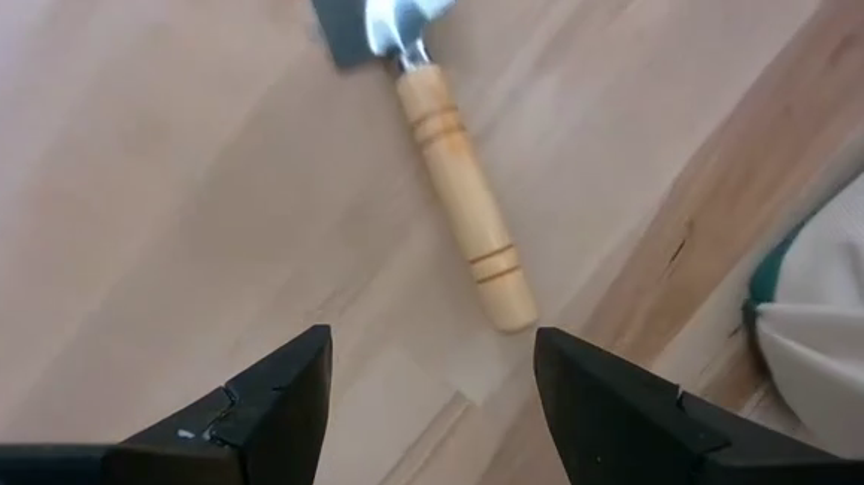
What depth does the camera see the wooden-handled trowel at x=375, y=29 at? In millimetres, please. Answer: Looks like 162 millimetres.
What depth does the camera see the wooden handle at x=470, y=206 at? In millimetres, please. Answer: Looks like 159 millimetres.
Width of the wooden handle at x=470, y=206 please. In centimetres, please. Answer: It's about 1.6 centimetres across.
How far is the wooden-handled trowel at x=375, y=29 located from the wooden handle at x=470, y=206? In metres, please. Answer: They're about 0.068 metres apart.
